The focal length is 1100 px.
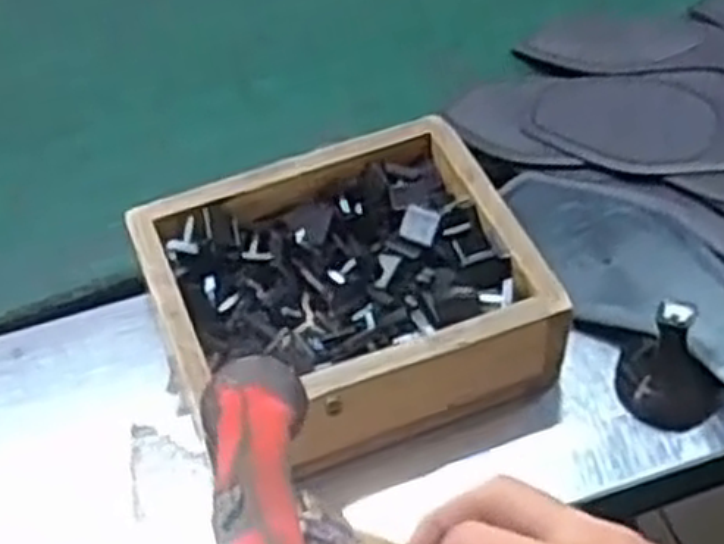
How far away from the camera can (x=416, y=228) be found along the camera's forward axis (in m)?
0.559

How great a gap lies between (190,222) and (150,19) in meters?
0.260

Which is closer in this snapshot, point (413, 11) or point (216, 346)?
point (216, 346)

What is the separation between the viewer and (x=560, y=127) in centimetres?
66.5

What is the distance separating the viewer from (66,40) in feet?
2.451

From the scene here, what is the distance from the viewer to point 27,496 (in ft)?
1.724

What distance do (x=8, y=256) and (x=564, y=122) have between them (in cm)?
34.5

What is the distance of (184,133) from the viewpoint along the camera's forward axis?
0.704 meters

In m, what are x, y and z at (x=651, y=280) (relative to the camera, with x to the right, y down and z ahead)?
(0.151, 0.004, 0.574)

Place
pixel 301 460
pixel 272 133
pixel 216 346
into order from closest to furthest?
pixel 301 460
pixel 216 346
pixel 272 133

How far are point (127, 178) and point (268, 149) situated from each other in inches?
3.56

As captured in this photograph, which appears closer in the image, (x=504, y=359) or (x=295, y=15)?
(x=504, y=359)

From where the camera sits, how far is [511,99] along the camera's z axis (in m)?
0.697

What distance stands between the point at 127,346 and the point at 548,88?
30.8cm

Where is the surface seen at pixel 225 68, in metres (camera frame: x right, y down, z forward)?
(-0.092, -0.136, 0.735)

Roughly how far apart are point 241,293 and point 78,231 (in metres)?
0.158

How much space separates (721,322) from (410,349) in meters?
0.163

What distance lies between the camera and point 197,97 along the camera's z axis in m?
0.721

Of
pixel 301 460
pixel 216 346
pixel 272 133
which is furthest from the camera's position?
pixel 272 133

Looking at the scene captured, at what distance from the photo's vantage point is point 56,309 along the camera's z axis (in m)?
0.628

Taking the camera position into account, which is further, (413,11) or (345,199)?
(413,11)

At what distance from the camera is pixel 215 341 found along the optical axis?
0.543m

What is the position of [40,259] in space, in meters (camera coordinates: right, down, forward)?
(-0.194, -0.008, 0.657)
